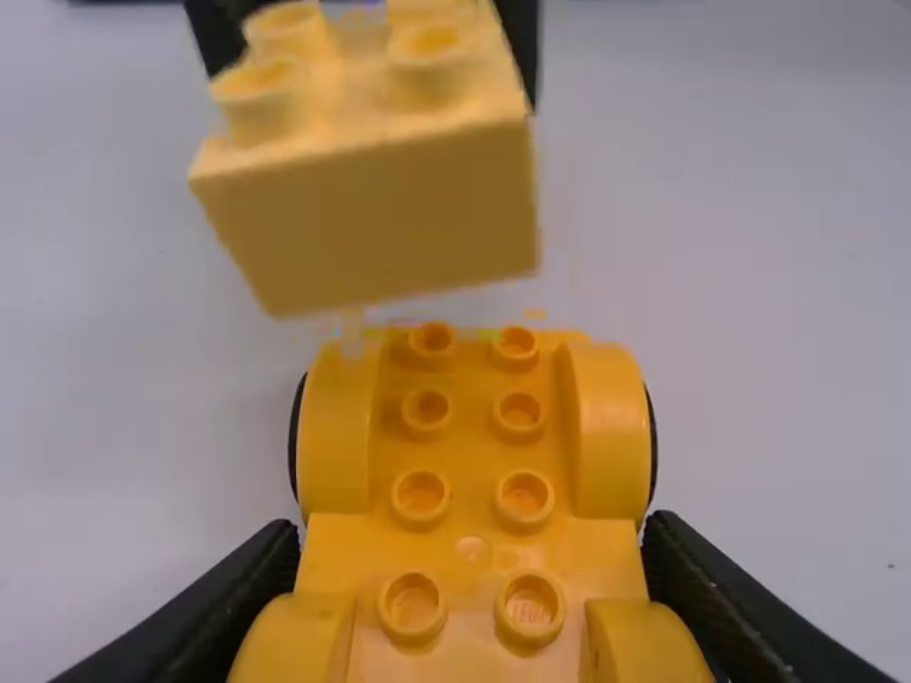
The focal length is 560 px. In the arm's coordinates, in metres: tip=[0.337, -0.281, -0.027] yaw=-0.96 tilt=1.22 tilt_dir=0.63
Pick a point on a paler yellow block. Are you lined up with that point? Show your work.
Paler yellow block: at (365, 177)
Going straight down, the gripper lands at: (470, 548)
Error right in the image ~ -0.006 m
Error up in the image ~ 0.008 m
Image right, in the arm's axes = (cos(yaw), sin(yaw)) = (cos(-0.96), sin(-0.96)) = (0.574, -0.819)
Image up, in the arm's axes = (-sin(yaw), cos(yaw)) = (0.819, 0.574)
Move = error right * image right + error up * image up = -0.006 * (0.574, -0.819) + 0.008 * (0.819, 0.574) = (0.003, 0.010) m
Target = tip + move = (0.337, -0.281) + (0.003, 0.010) = (0.340, -0.271) m
Length of the move = sqrt(0.003**2 + 0.010**2) = 0.010 m
Lined up (within 0.02 m)? 0.010 < 0.02, so yes
